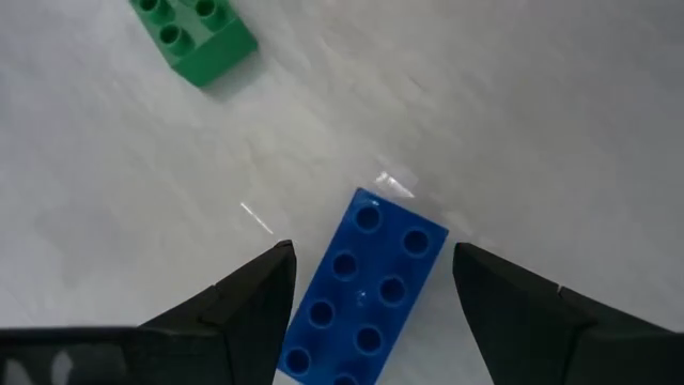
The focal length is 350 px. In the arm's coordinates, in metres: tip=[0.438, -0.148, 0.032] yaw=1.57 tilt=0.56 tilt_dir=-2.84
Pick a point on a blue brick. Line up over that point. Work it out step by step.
Blue brick: at (363, 289)
Spot straight below the gripper: (377, 255)
Offset right in the image ≈ -0.004 m
Offset up in the image ≈ -0.010 m
Image right, in the arm's axes = (cos(yaw), sin(yaw)) = (cos(1.57), sin(1.57)) = (0.001, 1.000)
Image up, in the arm's axes = (-sin(yaw), cos(yaw)) = (-1.000, 0.001)
Move = offset right × image right + offset up × image up = -0.004 × (0.001, 1.000) + (-0.010) × (-1.000, 0.001) = (0.010, -0.004) m
New position = tip + move = (0.438, -0.148) + (0.010, -0.004) = (0.448, -0.152) m
Distance to move = √(0.010² + (-0.004)²) = 0.011 m
Already lined up (within 0.02 m)? 0.011 < 0.02, so yes
